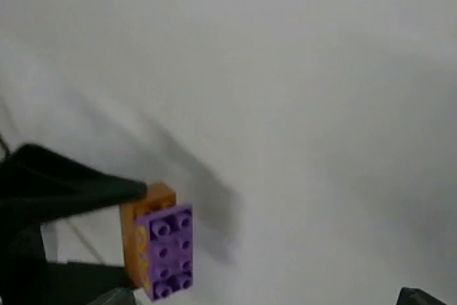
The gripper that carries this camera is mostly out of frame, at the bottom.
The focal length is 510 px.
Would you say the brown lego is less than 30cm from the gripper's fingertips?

Yes

